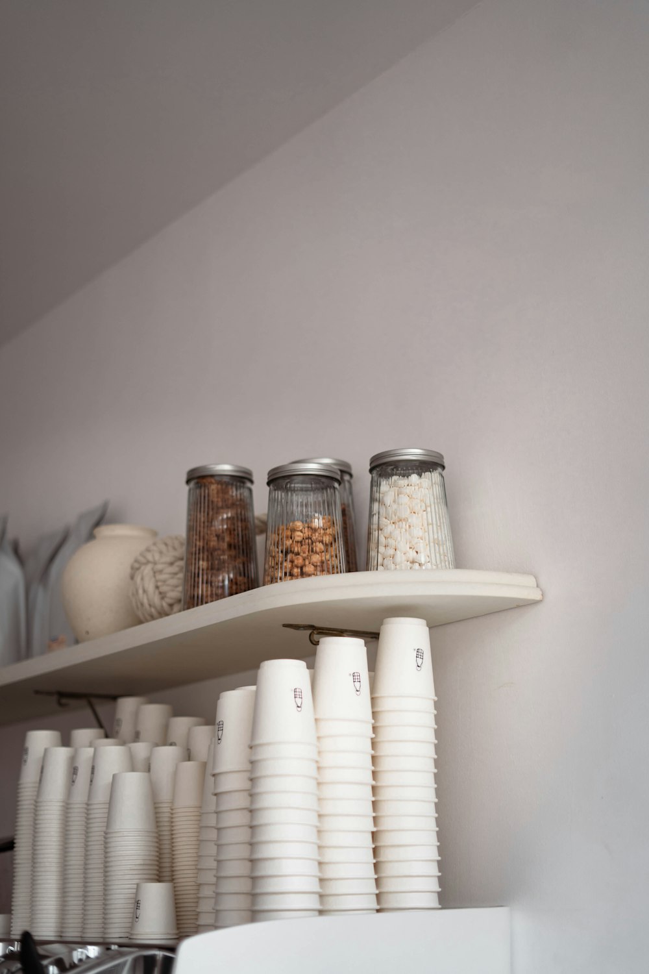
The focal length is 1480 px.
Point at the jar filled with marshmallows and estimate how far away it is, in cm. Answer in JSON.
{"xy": [409, 512], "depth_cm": 189.5}
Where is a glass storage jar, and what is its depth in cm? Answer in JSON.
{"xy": [219, 534], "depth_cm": 208.8}
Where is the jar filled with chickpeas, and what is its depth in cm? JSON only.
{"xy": [304, 523], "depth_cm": 194.8}
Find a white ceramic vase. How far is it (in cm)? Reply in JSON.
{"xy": [103, 580], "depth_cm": 231.8}
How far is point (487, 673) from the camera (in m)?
1.926
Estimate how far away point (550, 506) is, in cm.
190.4
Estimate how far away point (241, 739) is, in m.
1.805
